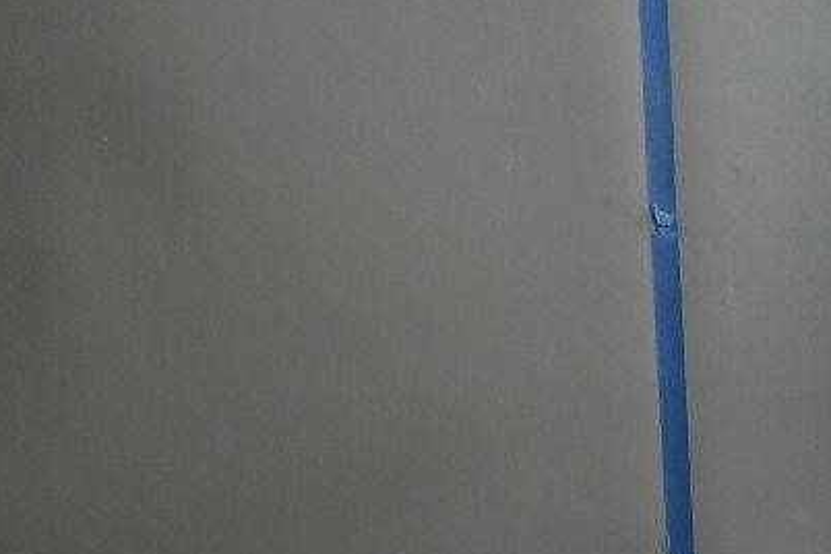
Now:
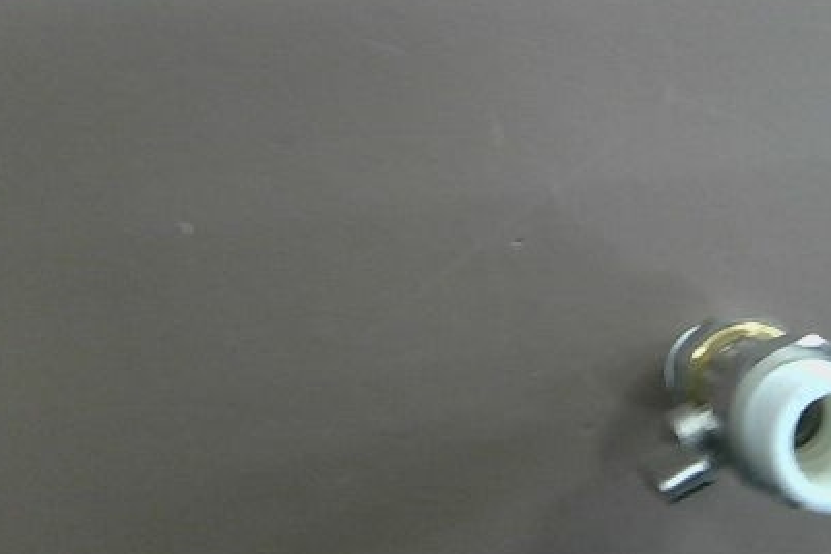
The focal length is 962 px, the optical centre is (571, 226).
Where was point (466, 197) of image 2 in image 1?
out of view
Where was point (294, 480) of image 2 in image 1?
out of view
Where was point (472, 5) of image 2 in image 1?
out of view
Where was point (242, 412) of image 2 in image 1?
out of view
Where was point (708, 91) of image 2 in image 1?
out of view
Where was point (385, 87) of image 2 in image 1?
out of view
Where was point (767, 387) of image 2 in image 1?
out of view
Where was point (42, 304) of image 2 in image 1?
[792, 113]
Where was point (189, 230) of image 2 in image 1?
out of view
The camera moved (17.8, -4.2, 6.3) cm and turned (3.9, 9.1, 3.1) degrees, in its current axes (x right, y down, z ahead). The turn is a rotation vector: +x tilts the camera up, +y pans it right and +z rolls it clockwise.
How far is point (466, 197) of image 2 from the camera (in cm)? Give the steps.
Same point in image 1: out of view, so can't triangulate
Depth by eye ≈ 30.4 cm
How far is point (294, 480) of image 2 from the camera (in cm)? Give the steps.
Same point in image 1: out of view, so can't triangulate
Depth by eye ≈ 29.6 cm
